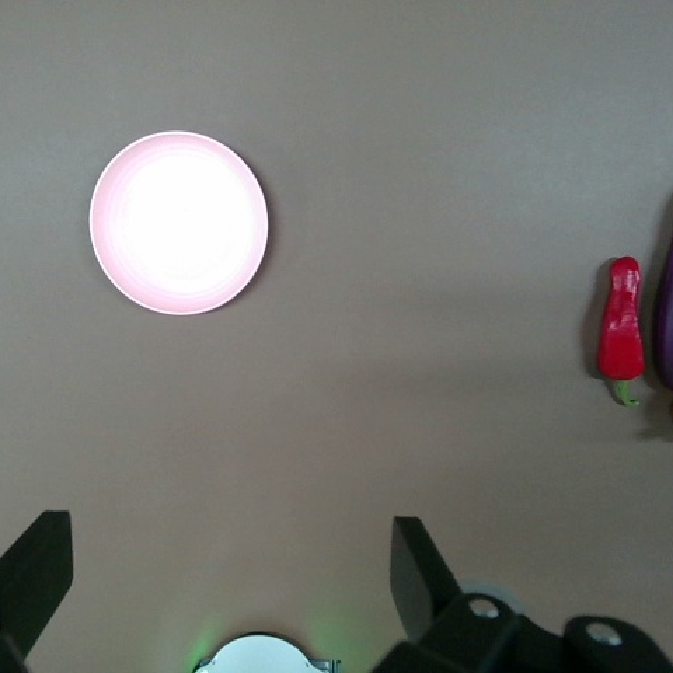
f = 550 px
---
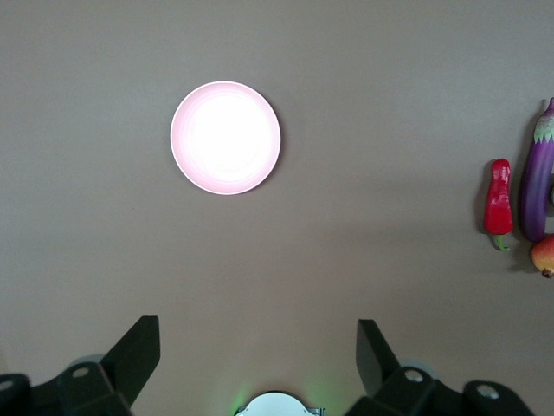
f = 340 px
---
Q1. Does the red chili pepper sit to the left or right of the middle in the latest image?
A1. right

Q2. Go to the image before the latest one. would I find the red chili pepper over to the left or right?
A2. right

